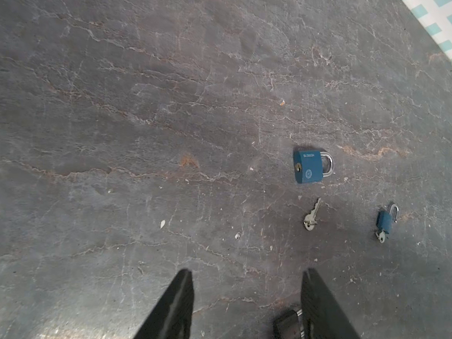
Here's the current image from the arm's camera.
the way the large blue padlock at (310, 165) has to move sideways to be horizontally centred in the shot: left.
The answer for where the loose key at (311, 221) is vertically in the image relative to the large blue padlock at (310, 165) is down.
